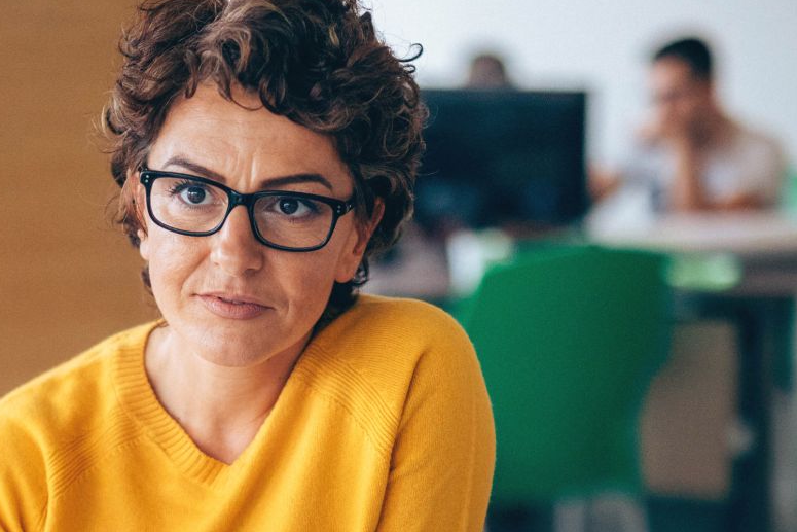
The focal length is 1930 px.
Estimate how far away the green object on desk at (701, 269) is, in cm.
548.0
